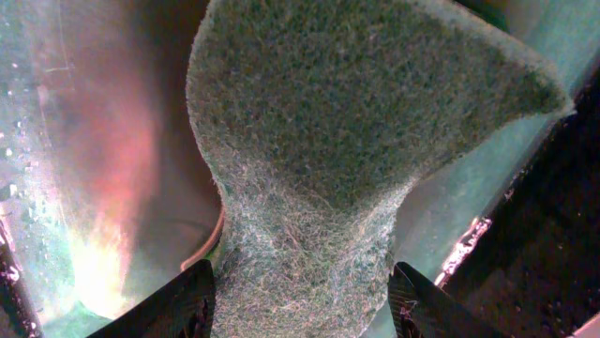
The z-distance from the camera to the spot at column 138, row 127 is 88 mm.
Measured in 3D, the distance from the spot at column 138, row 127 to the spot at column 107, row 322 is 105 mm.
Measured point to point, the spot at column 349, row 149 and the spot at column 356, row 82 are 16 mm apart.
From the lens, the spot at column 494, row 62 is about 65 mm away.
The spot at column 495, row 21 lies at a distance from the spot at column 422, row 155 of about 39 mm.
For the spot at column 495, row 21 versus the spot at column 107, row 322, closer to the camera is the spot at column 495, row 21.
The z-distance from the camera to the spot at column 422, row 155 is 75 mm.
